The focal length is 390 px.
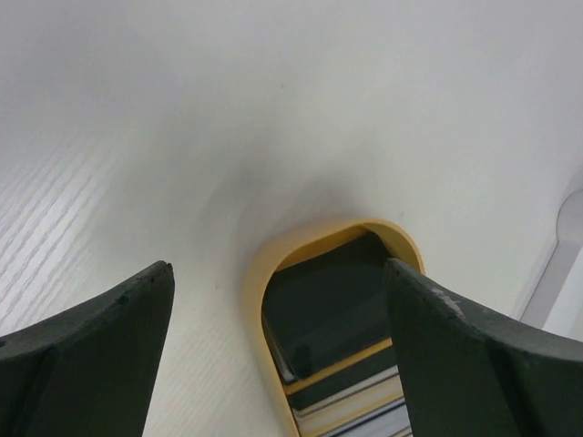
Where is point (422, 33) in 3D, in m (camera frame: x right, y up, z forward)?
(0.088, 0.125, 0.266)

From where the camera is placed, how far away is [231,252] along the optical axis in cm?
22.7

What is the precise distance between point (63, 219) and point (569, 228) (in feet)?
1.17

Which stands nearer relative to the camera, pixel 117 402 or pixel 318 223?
pixel 117 402

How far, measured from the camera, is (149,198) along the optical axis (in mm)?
210

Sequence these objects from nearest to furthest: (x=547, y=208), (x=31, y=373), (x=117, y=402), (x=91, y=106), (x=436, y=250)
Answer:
(x=31, y=373)
(x=117, y=402)
(x=91, y=106)
(x=436, y=250)
(x=547, y=208)

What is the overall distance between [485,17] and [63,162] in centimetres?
29.4

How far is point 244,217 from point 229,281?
3.9 cm

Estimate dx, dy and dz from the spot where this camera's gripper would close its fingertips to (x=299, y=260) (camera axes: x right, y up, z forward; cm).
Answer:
(1.0, -0.6, 8.3)

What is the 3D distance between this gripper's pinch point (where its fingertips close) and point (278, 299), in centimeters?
8.4

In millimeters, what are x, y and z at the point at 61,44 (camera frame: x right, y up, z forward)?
(-114, 87, 191)

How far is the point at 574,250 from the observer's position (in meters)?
0.31

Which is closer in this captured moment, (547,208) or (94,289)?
(94,289)

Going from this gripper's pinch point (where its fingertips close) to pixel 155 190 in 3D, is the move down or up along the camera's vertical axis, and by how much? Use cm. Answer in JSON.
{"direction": "up", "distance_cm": 3.4}

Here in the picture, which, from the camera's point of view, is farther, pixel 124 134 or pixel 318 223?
pixel 318 223

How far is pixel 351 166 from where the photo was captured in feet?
0.83

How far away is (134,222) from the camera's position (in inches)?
8.17

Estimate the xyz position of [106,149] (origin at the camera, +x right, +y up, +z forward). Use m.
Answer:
(-0.096, 0.036, 0.201)

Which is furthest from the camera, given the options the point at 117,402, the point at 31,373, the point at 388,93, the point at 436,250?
the point at 436,250

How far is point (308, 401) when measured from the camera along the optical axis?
229 mm

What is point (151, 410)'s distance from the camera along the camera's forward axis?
0.21 meters

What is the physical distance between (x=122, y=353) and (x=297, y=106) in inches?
7.00

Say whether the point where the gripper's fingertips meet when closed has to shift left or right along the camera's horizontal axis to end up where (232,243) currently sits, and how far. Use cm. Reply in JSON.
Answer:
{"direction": "left", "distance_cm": 2.8}

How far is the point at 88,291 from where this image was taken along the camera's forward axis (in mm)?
201

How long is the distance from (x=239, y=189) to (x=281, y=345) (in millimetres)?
94

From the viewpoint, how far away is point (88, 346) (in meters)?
0.08

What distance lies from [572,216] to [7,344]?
369mm
